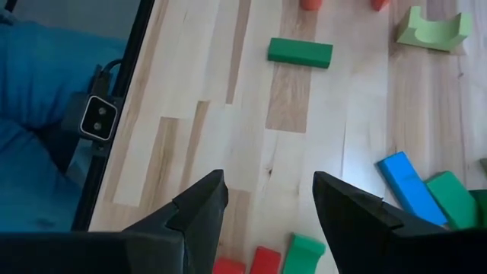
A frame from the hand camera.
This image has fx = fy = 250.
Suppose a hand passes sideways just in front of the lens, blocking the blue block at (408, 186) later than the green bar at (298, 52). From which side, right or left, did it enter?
Left.

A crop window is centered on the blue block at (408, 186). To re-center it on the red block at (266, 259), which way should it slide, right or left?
Left.

